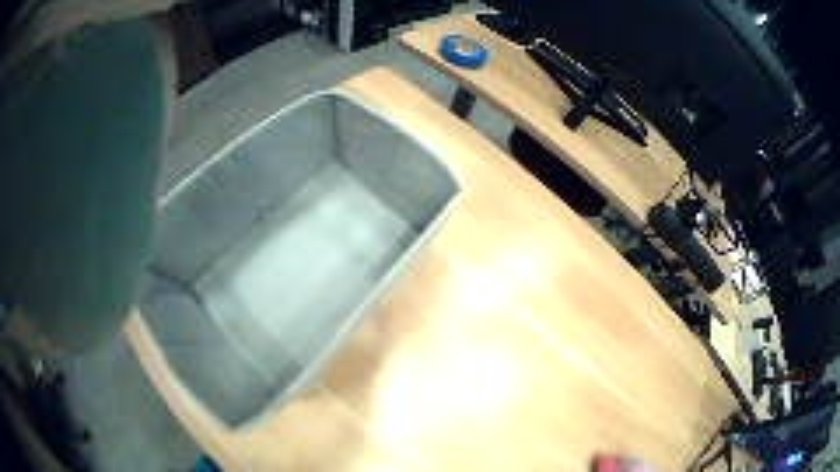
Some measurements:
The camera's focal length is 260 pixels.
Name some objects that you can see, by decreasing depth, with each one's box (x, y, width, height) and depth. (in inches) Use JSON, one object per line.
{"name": "blue tape roll", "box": [441, 35, 49, 35], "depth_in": 22.7}
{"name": "black monitor stand", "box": [528, 38, 120, 109], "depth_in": 20.2}
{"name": "gray fabric storage bin", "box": [140, 91, 318, 336], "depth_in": 13.5}

